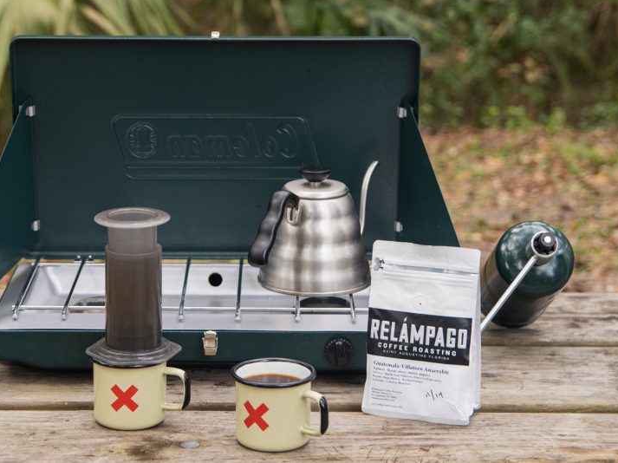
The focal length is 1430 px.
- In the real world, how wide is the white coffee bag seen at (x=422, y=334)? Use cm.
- The white coffee bag seen at (x=422, y=334): about 12.3 cm.
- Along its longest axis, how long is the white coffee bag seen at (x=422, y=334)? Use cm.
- Looks like 19.5 cm.
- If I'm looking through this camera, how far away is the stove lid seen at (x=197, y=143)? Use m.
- The camera is 1.919 m from the stove lid seen at (x=197, y=143).
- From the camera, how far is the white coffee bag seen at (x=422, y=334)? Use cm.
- The camera is 159.9 cm from the white coffee bag seen at (x=422, y=334).
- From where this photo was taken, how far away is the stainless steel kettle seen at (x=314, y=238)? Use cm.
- The depth is 171.3 cm.
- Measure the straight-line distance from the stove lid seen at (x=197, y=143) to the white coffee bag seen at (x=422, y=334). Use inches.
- They're about 18.3 in apart.
